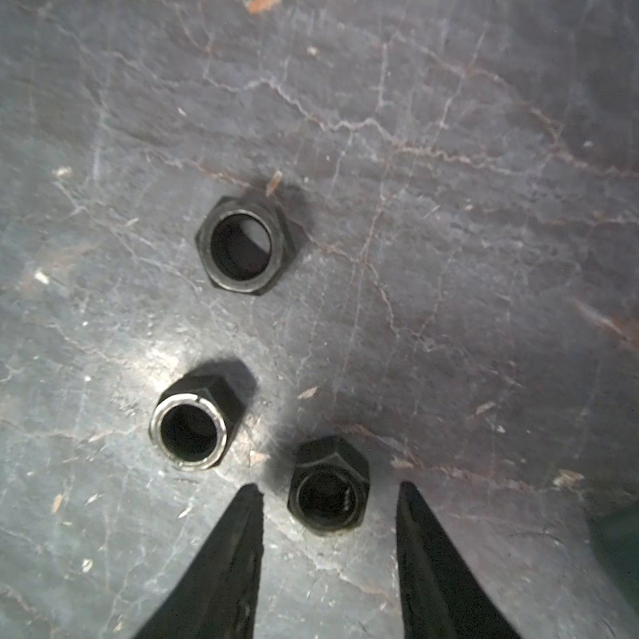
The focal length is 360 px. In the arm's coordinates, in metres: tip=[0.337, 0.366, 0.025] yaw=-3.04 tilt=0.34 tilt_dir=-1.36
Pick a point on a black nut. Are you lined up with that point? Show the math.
Black nut: at (329, 489)
Where the gripper would land: (332, 513)
Offset right in the image ≈ -0.002 m
Offset up in the image ≈ 0.004 m
Image right, in the arm's axes = (cos(yaw), sin(yaw)) = (cos(-3.04), sin(-3.04)) = (-0.995, -0.101)
Image up, in the arm's axes = (-sin(yaw), cos(yaw)) = (0.101, -0.995)
Move = offset right × image right + offset up × image up = -0.002 × (-0.995, -0.101) + 0.004 × (0.101, -0.995) = (0.002, -0.004) m
Target = tip + move = (0.337, 0.366) + (0.002, -0.004) = (0.339, 0.362) m
Length of the move = √(0.002² + (-0.004)²) = 0.004 m
Lined up (within 0.02 m)? 0.004 < 0.02, so yes
